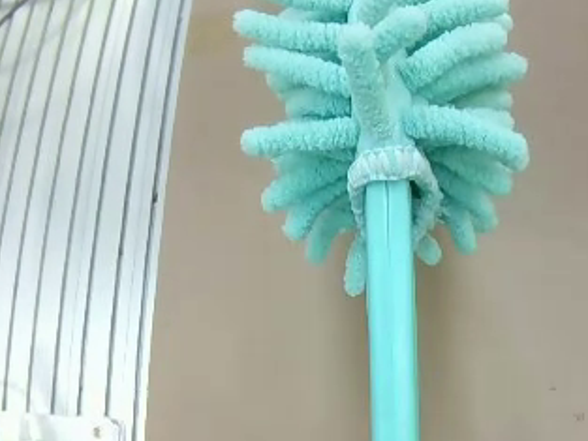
| pixel 393,289 depth from viewpoint (metres) | 0.132 |
| pixel 523,319 distance from viewpoint (metres) | 0.419 |
| pixel 248,259 distance to camera (metres) | 0.496 |
| extra depth of pixel 62,323 over pixel 318,385 (metres) | 0.211 |
| range offset pixel 269,91 behind pixel 483,402 (metres) | 0.120 |
